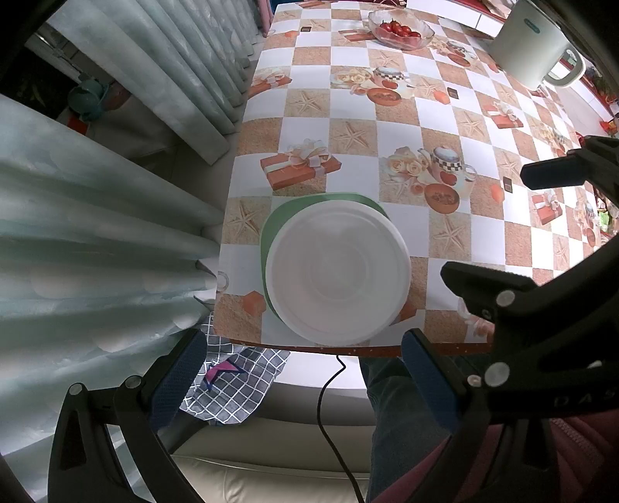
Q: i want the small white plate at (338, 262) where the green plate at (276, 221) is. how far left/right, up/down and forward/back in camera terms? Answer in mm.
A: left: 62, then up: 39, then back: 22
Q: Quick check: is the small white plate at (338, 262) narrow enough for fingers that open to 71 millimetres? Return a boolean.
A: false
